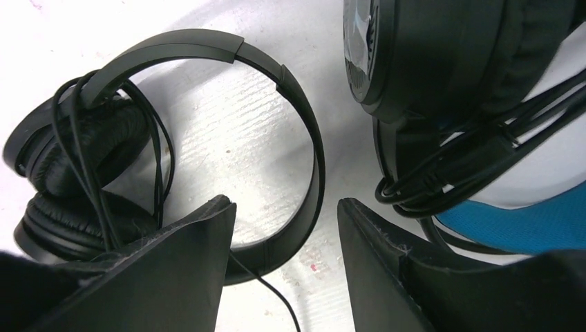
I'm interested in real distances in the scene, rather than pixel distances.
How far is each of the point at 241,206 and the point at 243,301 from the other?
3.01 inches

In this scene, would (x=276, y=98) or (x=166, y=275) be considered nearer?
(x=166, y=275)

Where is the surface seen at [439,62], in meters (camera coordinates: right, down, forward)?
(0.047, -0.033, 0.094)

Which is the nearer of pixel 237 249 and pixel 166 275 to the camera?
pixel 166 275

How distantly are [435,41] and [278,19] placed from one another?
114 mm

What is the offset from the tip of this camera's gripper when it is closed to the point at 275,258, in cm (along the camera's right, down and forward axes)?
(-0.7, 4.4, 5.2)

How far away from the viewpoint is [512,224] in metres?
0.164

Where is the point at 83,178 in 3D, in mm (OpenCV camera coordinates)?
(-100, 6, 143)

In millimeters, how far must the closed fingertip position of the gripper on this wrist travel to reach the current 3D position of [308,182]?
54

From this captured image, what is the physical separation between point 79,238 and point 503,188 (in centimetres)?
24.8

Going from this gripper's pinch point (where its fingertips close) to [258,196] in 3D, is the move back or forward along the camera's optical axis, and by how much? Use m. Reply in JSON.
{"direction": "forward", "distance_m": 0.056}

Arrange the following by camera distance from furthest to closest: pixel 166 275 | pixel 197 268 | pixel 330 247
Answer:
pixel 330 247 > pixel 197 268 > pixel 166 275

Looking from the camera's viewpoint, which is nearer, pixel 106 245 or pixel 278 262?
pixel 106 245

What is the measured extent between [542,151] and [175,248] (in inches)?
8.46

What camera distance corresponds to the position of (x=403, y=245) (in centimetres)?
8.4

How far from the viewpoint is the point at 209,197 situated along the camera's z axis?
209 millimetres

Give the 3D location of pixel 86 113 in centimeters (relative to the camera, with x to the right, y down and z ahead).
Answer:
(-9.5, -2.4, 13.9)

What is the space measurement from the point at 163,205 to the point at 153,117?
0.066 meters

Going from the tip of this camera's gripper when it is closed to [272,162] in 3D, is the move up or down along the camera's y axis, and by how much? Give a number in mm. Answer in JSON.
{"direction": "up", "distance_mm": 20}

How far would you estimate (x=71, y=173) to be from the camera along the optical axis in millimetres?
145

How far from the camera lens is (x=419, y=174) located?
12.4cm

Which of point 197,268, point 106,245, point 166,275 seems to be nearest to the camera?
point 166,275

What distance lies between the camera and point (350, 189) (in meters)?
0.199

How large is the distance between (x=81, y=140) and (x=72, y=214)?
4.5cm

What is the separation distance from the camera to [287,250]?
199mm

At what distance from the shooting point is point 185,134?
7.89 inches

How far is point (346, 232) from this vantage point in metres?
0.129
